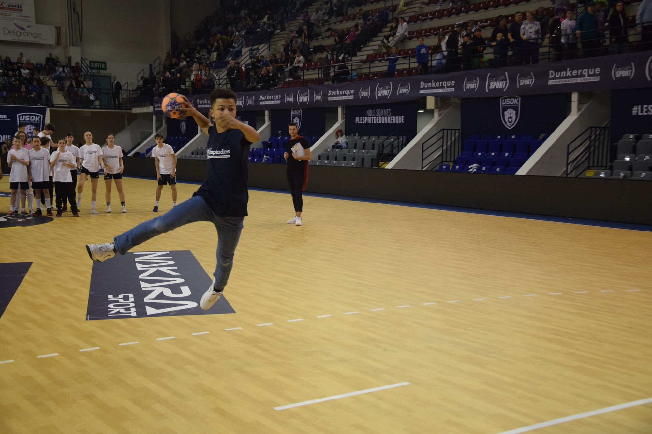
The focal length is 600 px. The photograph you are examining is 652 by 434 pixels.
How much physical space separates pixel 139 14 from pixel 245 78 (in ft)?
45.9

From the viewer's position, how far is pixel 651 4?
14477mm

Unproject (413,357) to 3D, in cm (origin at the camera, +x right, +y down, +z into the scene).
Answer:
(70, 113, 479)

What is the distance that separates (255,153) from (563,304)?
20.3 m

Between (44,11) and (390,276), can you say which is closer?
(390,276)

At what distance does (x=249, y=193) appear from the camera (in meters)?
21.6

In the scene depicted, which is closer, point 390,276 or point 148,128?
point 390,276

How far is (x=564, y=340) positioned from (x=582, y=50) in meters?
12.6

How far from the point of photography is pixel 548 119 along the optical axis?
17422 mm

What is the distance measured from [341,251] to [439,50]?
1235 cm

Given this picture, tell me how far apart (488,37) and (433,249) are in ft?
43.5

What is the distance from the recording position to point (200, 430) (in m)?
3.43

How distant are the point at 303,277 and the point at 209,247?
2.86 metres

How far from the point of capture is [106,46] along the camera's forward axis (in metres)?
36.6

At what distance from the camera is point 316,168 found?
21672 millimetres

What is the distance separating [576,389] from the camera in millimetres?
4117

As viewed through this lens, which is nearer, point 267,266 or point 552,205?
point 267,266

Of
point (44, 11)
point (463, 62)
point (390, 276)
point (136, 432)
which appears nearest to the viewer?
point (136, 432)

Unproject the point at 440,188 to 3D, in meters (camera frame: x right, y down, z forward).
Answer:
(3.38, -0.83, 17.59)

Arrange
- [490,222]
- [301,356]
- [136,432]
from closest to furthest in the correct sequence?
[136,432], [301,356], [490,222]

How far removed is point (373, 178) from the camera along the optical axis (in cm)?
1970

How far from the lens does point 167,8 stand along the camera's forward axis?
125 ft

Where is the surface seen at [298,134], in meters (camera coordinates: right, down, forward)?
(-1.20, -3.65, 26.34)
